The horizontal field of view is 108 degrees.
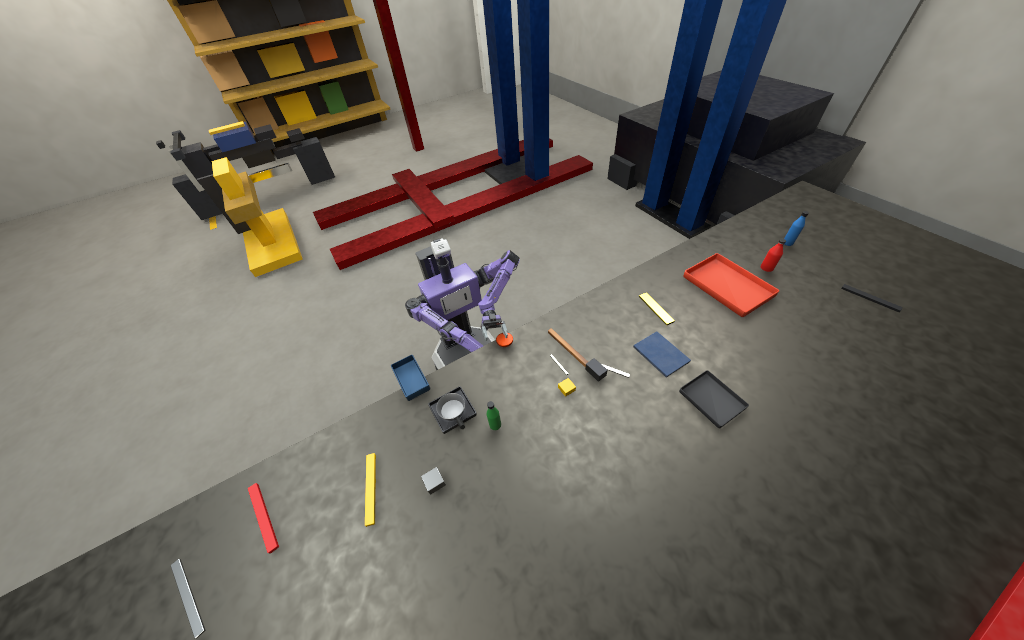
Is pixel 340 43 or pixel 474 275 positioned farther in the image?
pixel 340 43

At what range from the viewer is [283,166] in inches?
188.08

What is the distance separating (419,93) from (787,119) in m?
6.108

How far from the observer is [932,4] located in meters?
2.856

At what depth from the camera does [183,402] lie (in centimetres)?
299.8

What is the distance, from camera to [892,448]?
1464 mm

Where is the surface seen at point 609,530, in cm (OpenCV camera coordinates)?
(35.4, 76.4, 134.9)

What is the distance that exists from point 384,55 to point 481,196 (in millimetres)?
3941

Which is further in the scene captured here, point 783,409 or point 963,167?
point 963,167

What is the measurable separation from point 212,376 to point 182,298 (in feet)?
4.345

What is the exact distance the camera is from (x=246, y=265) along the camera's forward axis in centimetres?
414.8

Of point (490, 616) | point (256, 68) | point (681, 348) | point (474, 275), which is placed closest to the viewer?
point (490, 616)

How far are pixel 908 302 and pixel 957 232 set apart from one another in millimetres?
2261

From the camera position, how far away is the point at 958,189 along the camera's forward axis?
3159 millimetres

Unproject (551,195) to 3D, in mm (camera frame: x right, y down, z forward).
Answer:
(493, -1554, 4643)

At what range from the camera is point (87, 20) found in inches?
179.08

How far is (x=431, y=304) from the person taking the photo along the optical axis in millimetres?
2217

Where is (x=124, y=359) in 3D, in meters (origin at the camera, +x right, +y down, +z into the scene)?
(-3.493, 0.356, 3.352)

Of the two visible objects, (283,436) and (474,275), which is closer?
(474,275)

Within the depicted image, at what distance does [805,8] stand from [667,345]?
151.64 inches

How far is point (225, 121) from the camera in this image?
5789mm

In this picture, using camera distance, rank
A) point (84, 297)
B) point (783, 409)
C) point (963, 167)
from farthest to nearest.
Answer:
point (84, 297) > point (963, 167) > point (783, 409)

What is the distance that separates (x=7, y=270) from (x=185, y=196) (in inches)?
87.40
